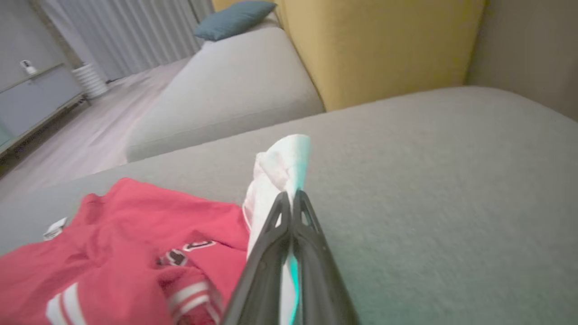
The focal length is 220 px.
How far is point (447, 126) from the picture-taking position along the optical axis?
290 mm

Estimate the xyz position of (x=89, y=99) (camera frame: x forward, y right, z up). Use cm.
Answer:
(271.7, -251.9, 103.3)

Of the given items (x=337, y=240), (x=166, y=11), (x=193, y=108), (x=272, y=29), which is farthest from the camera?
(x=166, y=11)

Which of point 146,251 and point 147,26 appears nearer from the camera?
point 146,251

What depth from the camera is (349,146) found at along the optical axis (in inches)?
11.70

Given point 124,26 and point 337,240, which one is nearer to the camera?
point 337,240

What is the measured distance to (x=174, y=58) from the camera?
3.279 meters

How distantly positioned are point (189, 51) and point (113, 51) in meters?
1.115

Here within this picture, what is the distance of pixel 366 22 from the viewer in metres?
0.392

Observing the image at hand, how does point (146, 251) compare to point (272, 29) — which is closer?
point (146, 251)

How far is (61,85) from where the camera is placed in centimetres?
221.3

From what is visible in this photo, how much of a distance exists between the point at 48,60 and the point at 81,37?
911 mm

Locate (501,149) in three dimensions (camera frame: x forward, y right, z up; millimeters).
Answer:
(242, 239, 36)

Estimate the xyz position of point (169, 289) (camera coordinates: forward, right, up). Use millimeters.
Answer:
(153, -83, -75)

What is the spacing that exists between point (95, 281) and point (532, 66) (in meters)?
0.651

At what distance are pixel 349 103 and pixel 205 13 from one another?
11.456ft

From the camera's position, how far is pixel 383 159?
0.265m

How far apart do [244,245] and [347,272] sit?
0.091 m

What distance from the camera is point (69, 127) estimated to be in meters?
2.091

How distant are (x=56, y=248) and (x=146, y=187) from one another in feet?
0.412

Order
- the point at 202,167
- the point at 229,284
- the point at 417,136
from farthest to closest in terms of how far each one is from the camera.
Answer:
the point at 202,167 > the point at 417,136 > the point at 229,284

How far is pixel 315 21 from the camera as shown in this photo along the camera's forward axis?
1.545 ft

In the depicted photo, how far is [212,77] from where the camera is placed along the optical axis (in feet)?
2.401
